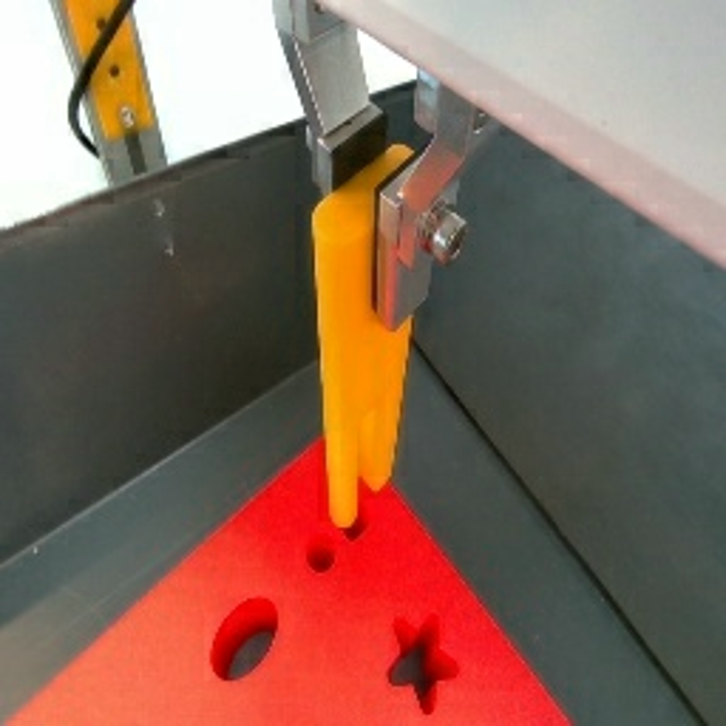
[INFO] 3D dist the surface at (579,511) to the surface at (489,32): 12.1 in
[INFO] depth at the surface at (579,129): 2.6 in
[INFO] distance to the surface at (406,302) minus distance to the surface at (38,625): -5.0 in
